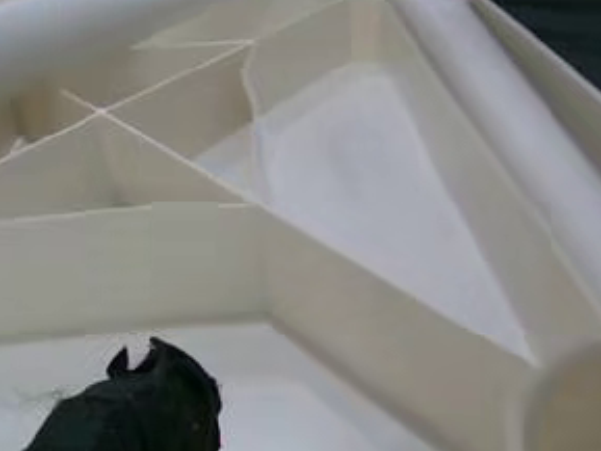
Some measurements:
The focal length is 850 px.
### In this picture, how far from the camera is the surface at (240, 55)?
Along the camera's viewing axis, the surface at (240, 55) is 13.7 inches out.

### So how far away from us is the surface at (252, 358) in this picture?
The surface at (252, 358) lies at roughly 8.4 inches from the camera.

### distance camera the surface at (362, 412)
The z-distance from the camera to the surface at (362, 412) is 7.5 inches.

### So how far away from us is the surface at (34, 310) in this picture?
In this image, the depth of the surface at (34, 310) is roughly 8.8 inches.

### the depth at the surface at (290, 341)?
From the lens, the surface at (290, 341) is about 8.6 inches away.

### Estimate the distance from the camera to the surface at (377, 366).
From the lens, the surface at (377, 366) is about 7.7 inches away.

